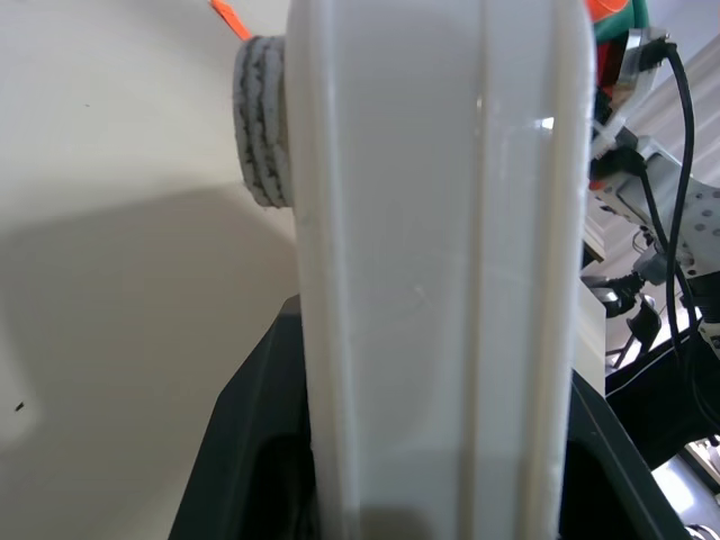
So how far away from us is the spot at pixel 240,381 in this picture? about 2.7 inches
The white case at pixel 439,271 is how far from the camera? about 2.3 inches
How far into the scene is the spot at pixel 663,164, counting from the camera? about 12.5 inches
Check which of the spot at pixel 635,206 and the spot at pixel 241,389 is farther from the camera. the spot at pixel 635,206
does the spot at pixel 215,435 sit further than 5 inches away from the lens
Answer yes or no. no
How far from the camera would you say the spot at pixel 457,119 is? about 2.2 inches
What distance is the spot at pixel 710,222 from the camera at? about 12.6 inches
